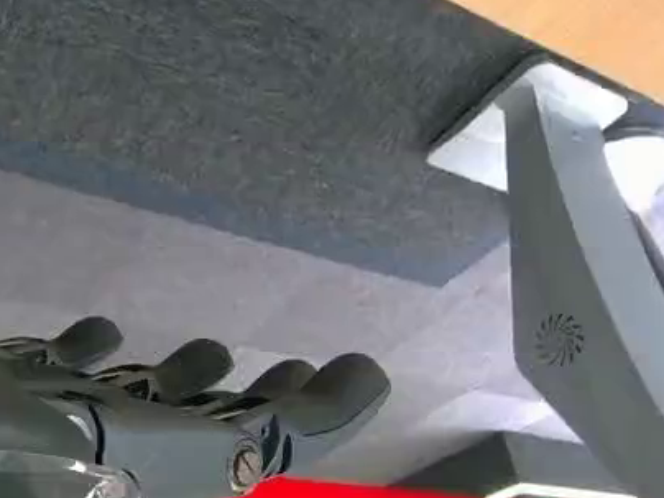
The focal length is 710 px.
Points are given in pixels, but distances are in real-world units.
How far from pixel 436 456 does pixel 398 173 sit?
6.272 feet

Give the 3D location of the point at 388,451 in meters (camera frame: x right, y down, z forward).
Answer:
(0.219, 0.845, 3.147)

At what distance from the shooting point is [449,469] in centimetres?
331.3

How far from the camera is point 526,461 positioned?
3127mm

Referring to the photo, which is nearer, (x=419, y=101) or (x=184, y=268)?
(x=419, y=101)

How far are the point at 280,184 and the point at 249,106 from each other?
0.884 feet

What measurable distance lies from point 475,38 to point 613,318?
572mm

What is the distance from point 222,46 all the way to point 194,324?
3.331 ft

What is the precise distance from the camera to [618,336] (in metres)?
1.214

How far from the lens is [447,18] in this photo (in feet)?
4.489

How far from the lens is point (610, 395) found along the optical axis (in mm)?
1208

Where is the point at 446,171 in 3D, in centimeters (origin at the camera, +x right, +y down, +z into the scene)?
(25.8, -18.4, 173.8)

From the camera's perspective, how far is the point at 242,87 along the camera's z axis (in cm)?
141.1

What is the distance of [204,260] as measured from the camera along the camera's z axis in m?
1.863

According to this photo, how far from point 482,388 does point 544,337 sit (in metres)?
1.485

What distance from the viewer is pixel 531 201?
141.0 cm

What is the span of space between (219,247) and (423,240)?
1.761 feet

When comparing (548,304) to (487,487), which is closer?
(548,304)

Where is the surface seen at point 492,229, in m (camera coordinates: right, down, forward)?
(0.404, -0.056, 1.959)

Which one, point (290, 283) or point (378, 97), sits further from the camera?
point (290, 283)

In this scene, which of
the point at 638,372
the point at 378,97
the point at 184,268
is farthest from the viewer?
the point at 184,268

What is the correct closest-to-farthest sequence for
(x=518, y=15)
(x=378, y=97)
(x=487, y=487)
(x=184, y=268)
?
1. (x=518, y=15)
2. (x=378, y=97)
3. (x=184, y=268)
4. (x=487, y=487)

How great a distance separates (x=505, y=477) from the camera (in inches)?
122.13
